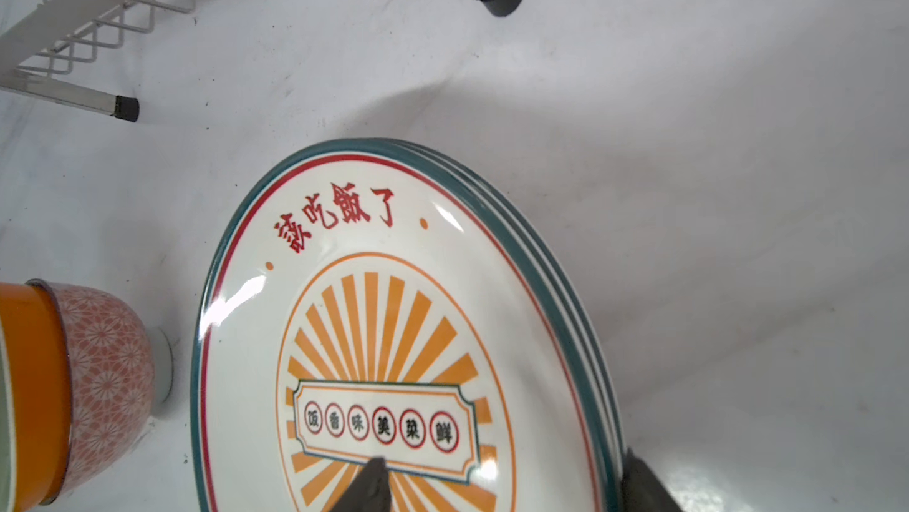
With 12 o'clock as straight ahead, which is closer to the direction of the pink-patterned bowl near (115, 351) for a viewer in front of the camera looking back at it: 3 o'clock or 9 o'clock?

3 o'clock

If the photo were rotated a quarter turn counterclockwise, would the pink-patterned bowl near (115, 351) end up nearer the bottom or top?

bottom

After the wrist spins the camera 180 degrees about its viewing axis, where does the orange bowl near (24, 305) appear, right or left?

right

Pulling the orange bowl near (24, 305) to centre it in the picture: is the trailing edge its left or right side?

left

